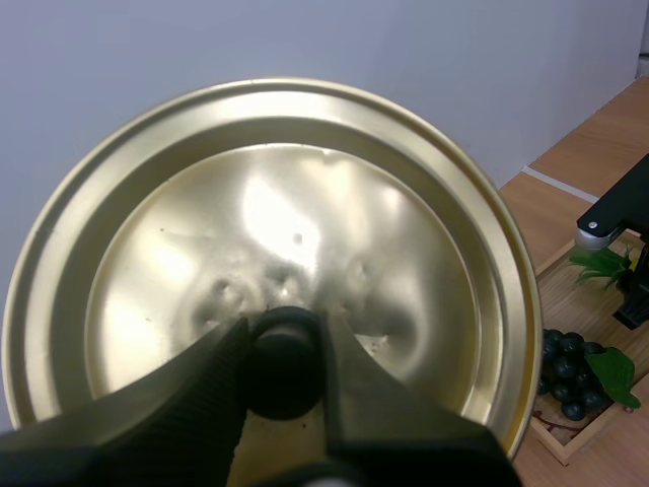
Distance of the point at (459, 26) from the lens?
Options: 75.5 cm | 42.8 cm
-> 42.8 cm
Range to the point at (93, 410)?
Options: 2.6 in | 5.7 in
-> 2.6 in
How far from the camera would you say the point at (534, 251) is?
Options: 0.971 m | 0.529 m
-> 0.529 m
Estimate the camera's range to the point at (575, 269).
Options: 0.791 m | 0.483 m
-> 0.483 m
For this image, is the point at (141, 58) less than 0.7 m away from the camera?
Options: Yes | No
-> Yes
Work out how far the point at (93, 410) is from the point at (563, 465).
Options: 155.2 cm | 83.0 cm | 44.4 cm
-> 44.4 cm
